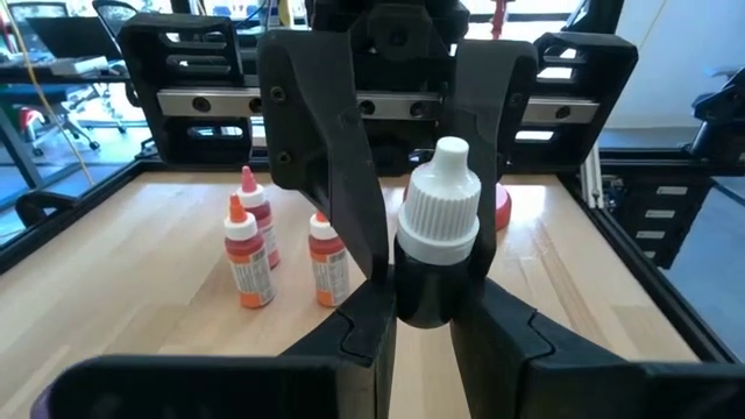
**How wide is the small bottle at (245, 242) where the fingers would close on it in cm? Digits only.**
3.3

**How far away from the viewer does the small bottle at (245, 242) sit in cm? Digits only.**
34.0

